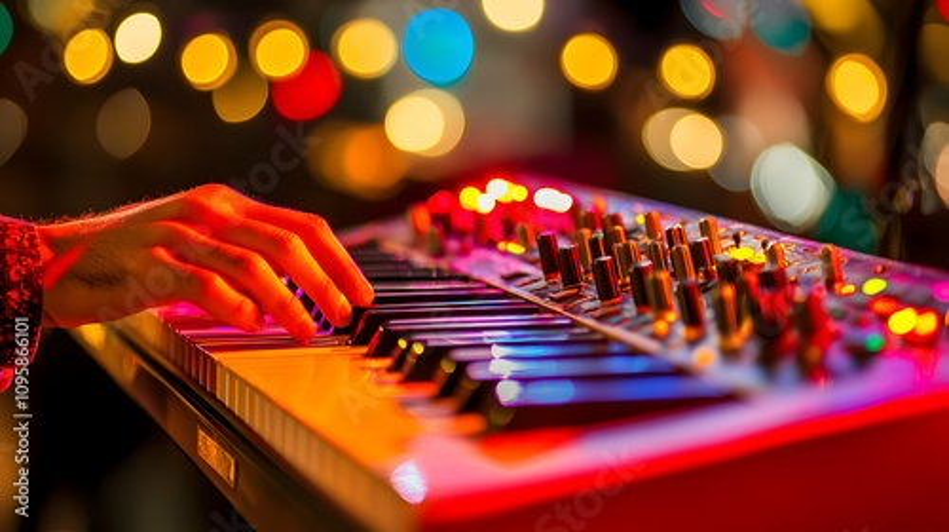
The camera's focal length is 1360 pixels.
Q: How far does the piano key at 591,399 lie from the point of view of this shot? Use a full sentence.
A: The camera's distance to the piano key at 591,399 comes out to 429 mm.
